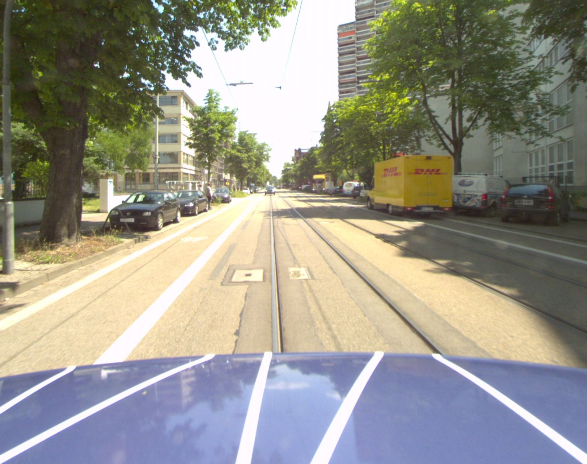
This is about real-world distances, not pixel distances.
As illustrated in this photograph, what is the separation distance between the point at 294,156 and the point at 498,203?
212 ft

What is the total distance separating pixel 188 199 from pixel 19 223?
8210mm

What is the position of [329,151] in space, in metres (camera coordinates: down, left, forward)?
(-11.25, -4.89, 45.17)

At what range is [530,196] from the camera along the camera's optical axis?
13.3 meters

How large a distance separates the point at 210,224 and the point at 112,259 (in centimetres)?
710

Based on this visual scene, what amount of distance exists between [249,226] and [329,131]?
3530 centimetres

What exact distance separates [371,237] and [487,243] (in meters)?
3.06

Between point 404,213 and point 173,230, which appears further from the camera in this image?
point 404,213

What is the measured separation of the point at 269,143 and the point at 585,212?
58.1 m

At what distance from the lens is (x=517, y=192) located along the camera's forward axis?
14.2m

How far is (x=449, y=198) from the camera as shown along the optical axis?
48.8ft

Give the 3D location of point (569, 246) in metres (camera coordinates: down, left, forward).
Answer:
(0.32, -7.39, 9.59)

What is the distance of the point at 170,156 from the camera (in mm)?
72240

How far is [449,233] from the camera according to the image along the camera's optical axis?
11.8 metres

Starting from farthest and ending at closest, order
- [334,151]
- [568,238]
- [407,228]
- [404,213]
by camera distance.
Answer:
1. [334,151]
2. [404,213]
3. [407,228]
4. [568,238]

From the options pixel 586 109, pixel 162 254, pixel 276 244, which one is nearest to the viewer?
pixel 162 254

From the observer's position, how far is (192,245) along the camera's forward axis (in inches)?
375

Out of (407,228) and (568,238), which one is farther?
(407,228)

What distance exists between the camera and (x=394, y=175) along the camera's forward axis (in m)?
15.9

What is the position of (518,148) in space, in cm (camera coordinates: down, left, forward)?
(-749, -1990, 3015)

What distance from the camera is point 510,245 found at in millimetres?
9503

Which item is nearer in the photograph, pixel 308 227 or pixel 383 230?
pixel 383 230

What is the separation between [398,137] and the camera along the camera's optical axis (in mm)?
31481
